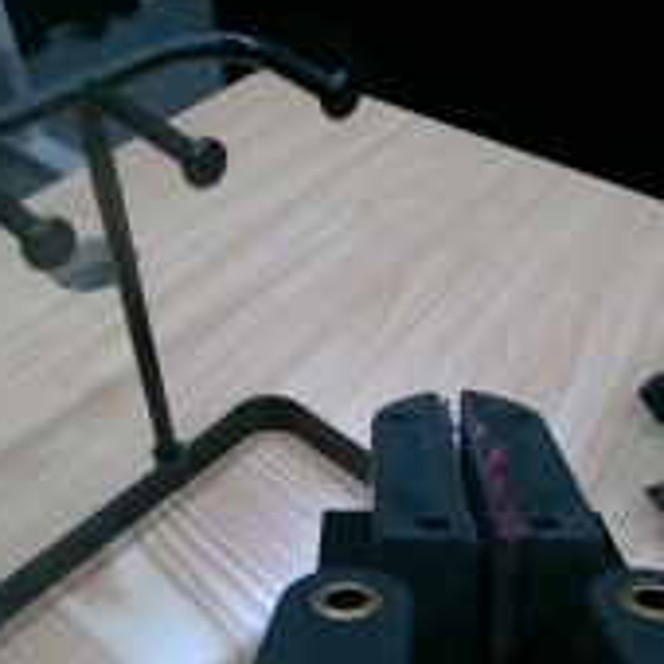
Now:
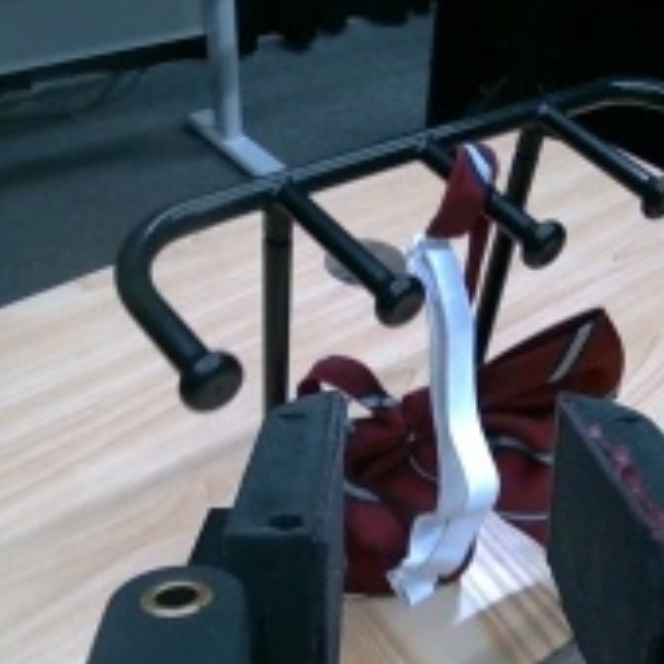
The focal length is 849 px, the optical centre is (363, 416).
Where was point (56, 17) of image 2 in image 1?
out of view
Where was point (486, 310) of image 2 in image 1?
[129, 307]
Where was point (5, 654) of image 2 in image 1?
out of view
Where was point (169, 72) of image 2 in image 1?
out of view
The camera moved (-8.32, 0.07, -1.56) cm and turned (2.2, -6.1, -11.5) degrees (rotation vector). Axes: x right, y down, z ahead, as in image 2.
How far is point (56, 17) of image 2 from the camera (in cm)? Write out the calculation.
Match in image 1: out of view, so can't triangulate
Depth ≈ 148.4 cm
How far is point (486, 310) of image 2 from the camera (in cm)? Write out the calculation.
Match in image 1: (129, 307)
Lens distortion: small
Without the rotation = (129, 307) rotated by (-2.2, 6.1, 11.5) degrees = (246, 307)
Shift in x = 246 − 486 = -240 px
Pixels from centre = 246 − 363 = -117 px
Depth = (focal length × move right − pixels from centre × move ahead) / shift = (849 × (-8.32) − (-117) × (-1.56)) / (-240) = (-7063.68 − 182.52) / (-240) = -7246.2 / (-240) = 30.2 cm
